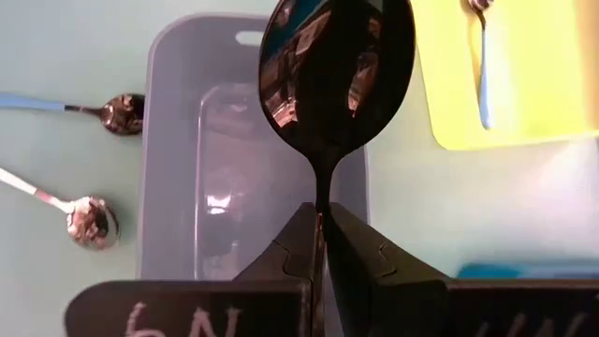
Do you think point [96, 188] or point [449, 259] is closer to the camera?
point [96, 188]
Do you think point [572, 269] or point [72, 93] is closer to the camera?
point [72, 93]
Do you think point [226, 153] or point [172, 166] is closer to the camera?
point [172, 166]
